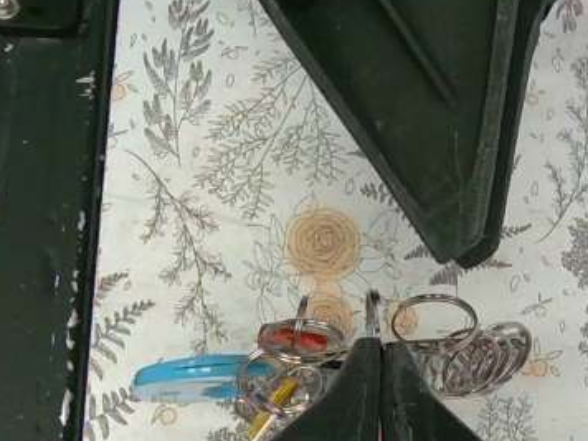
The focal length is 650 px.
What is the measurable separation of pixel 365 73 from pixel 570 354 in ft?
0.806

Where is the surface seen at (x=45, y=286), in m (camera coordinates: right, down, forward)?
(-0.119, 0.033, 0.329)

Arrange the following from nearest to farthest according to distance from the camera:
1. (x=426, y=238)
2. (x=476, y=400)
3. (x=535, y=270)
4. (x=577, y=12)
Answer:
1. (x=426, y=238)
2. (x=476, y=400)
3. (x=535, y=270)
4. (x=577, y=12)

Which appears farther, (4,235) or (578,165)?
(578,165)

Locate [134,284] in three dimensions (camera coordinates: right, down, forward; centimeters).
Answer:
(-7.8, 3.3, 33.2)

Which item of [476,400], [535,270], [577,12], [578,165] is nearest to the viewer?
[476,400]

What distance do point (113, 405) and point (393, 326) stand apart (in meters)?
0.142

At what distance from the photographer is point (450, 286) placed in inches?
13.41

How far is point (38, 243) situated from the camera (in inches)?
13.24

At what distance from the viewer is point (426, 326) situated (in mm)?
333

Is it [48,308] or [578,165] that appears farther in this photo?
[578,165]

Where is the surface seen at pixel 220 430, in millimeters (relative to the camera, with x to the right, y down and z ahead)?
(-35, 101, 311)

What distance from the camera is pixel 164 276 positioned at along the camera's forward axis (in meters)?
0.335

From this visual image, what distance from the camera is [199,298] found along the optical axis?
332 millimetres

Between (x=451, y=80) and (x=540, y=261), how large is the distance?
9.14 inches

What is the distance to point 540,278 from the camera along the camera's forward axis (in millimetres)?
345

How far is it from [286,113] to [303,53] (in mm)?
211

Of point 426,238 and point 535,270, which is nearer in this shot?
point 426,238

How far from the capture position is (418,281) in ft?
1.118

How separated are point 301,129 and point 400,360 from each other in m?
0.253

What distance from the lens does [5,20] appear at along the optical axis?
0.367 m

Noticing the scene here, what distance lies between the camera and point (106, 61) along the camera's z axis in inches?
14.64

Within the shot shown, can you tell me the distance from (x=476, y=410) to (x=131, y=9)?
289 millimetres
